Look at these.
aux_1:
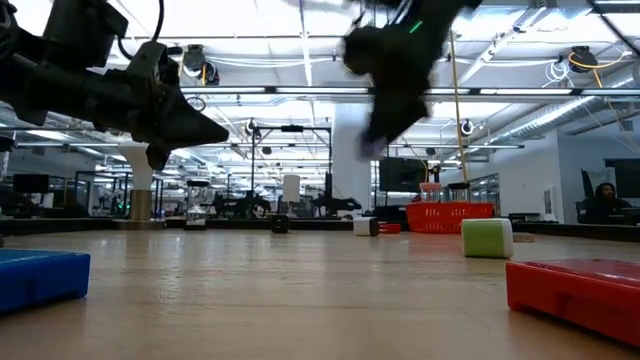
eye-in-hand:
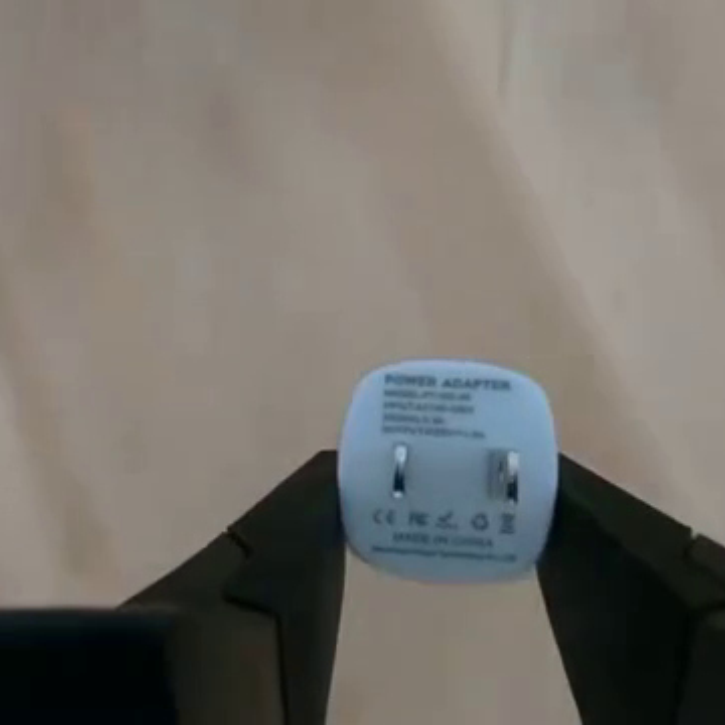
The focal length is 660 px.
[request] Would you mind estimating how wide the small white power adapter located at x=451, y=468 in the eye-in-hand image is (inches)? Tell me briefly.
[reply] Best guess: 1.1 inches.
